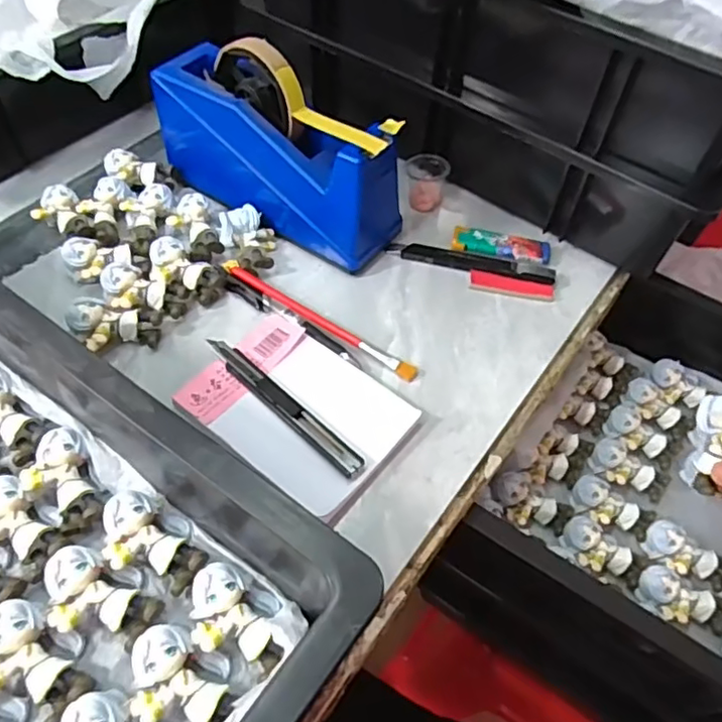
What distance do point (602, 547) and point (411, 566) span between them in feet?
0.64

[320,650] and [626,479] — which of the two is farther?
[626,479]

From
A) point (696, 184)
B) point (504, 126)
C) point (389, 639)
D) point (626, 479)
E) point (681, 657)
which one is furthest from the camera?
point (389, 639)

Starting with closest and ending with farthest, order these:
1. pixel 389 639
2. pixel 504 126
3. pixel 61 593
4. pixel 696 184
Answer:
1. pixel 61 593
2. pixel 696 184
3. pixel 504 126
4. pixel 389 639

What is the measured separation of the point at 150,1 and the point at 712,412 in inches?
21.51

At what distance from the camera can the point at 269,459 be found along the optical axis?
36.9 centimetres

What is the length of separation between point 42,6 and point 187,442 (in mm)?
438

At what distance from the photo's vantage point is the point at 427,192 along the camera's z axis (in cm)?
52.0

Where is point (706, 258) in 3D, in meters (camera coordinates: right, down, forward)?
(0.523, -0.155, 0.923)

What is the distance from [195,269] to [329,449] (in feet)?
0.58

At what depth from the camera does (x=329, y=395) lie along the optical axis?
0.40m

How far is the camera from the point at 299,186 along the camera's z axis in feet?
1.48

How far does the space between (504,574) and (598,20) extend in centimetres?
38.3

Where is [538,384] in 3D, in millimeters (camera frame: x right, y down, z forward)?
(127, 17, 433)

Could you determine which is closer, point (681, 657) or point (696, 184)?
point (681, 657)

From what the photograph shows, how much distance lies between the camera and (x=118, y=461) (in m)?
0.35

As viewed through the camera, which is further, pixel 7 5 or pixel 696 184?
pixel 7 5

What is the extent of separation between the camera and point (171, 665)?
0.931ft

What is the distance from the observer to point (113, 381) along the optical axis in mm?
299

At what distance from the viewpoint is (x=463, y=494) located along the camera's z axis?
38.3cm

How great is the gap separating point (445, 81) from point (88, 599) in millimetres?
432

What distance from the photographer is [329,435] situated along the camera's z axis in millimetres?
375

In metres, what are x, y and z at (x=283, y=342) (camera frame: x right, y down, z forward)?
(-0.053, -0.013, 0.422)
